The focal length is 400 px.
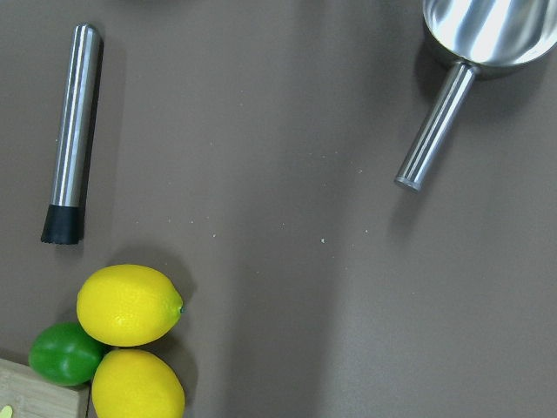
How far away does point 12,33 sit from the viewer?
0.411 meters

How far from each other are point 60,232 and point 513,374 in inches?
15.69

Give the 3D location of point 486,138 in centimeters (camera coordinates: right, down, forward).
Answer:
(16.1, -5.4, 31.4)

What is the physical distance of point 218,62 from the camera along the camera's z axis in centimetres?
36.3

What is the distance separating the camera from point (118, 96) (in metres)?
0.384

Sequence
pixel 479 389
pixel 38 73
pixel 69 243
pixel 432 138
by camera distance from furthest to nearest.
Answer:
pixel 38 73 → pixel 69 243 → pixel 479 389 → pixel 432 138

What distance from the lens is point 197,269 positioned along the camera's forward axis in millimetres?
364

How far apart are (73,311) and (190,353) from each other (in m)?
0.126

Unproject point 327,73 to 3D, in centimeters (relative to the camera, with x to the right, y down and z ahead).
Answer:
(4.1, -11.4, 34.1)

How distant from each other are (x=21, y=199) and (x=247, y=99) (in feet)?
0.831

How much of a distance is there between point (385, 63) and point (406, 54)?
1.8 cm

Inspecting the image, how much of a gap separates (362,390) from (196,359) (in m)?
0.147

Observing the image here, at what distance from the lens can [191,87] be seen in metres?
0.368

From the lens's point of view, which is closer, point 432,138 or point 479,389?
point 432,138

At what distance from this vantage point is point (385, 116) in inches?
13.01

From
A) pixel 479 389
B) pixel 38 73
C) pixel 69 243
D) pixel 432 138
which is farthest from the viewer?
pixel 38 73

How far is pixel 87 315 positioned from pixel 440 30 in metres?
0.347

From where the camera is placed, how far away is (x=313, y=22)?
344 millimetres

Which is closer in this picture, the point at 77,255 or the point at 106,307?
the point at 106,307

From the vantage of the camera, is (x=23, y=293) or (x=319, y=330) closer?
(x=319, y=330)

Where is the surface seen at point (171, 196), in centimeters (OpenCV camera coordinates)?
(-9.9, -1.0, 37.0)

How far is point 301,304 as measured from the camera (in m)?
0.343

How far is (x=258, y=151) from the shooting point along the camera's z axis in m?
0.353
